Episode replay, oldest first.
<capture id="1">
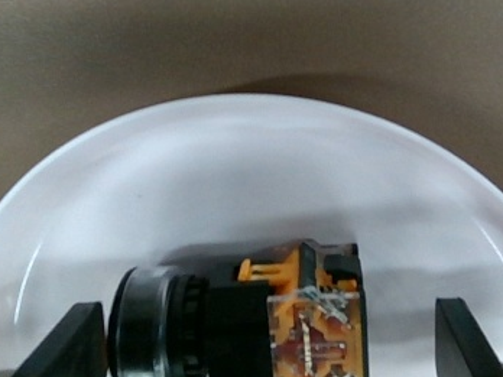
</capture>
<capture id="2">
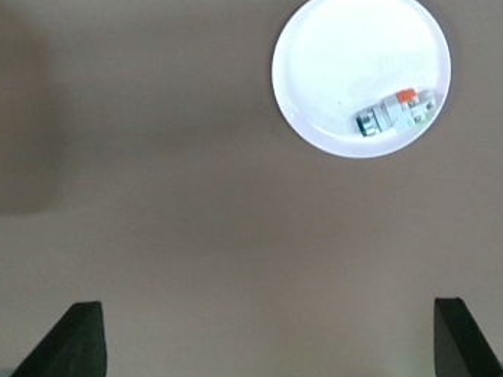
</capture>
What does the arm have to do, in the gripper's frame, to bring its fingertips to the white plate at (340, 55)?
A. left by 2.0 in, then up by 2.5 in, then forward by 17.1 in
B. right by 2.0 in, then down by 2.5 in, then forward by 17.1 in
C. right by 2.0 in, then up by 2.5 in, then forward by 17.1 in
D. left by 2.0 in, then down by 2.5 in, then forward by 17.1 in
C
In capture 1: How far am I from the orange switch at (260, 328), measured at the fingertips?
0.8 in
